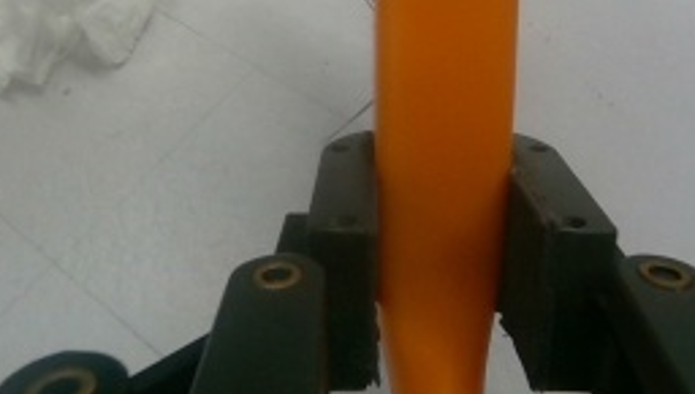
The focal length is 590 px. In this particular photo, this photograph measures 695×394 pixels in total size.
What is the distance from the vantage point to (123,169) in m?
0.20

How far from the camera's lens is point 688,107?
193 millimetres

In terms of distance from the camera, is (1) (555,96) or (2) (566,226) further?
(1) (555,96)

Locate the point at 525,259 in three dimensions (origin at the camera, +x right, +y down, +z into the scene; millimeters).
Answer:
(25, 9, 83)

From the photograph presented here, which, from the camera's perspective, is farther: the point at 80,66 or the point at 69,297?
the point at 80,66

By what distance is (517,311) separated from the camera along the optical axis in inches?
3.42

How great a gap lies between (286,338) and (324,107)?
0.487ft

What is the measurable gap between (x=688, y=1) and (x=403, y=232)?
0.19 meters

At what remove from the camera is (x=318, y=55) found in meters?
0.21

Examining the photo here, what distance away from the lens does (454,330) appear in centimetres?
9.6

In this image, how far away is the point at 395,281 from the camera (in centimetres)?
9.5

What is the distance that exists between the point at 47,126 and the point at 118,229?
5.2 cm

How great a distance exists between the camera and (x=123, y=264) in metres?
0.18

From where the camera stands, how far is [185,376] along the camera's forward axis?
71mm

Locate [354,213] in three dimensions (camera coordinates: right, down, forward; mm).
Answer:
(1, 2, 81)

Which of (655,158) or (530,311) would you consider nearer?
(530,311)

